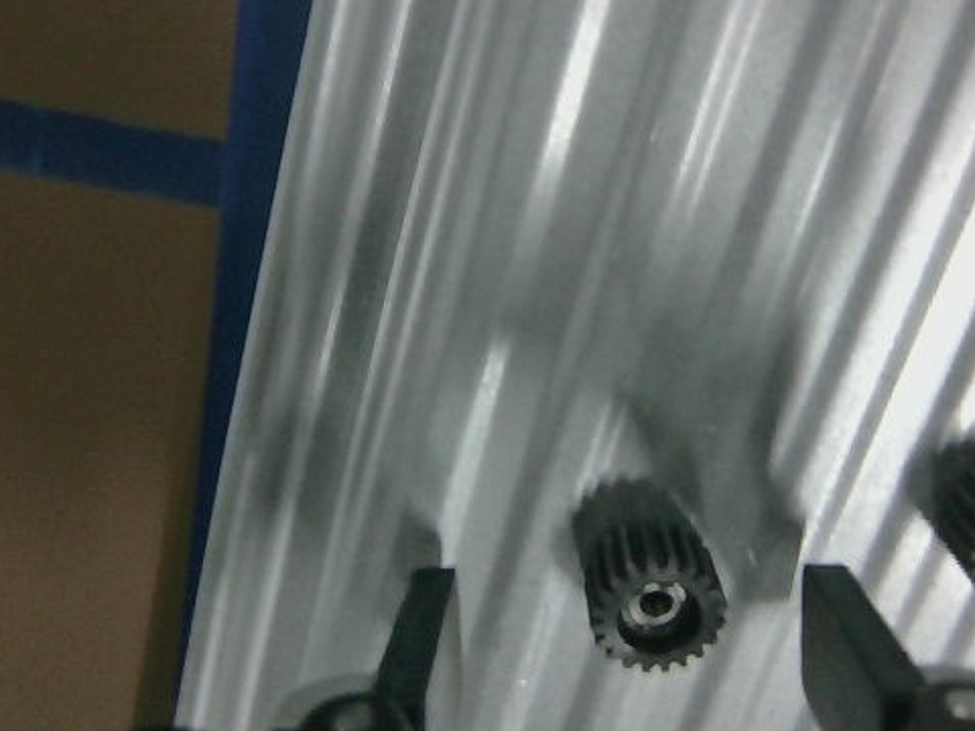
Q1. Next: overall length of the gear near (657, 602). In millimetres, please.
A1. I make the gear near (657, 602) about 29 mm.

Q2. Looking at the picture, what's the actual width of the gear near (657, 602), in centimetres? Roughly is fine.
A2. Close to 2 cm.

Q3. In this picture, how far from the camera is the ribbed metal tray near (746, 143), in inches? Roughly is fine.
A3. The depth is 5 in.

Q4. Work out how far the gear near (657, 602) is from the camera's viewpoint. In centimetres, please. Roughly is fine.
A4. The gear near (657, 602) sits about 15 cm away.

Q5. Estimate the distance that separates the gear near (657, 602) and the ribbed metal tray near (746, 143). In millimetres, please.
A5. About 73 mm apart.

